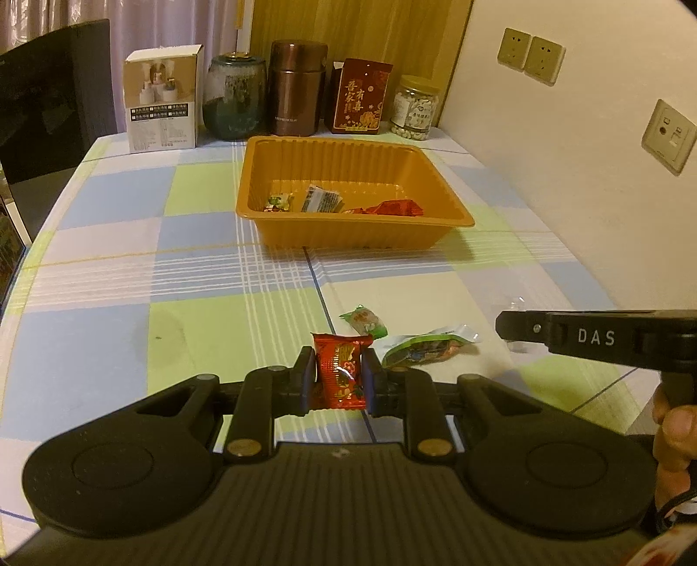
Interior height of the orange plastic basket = 6.2 centimeters
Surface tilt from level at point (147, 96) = 90°
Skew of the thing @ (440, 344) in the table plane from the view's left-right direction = 17°
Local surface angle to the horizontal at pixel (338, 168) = 76°
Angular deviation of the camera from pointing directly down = 44°
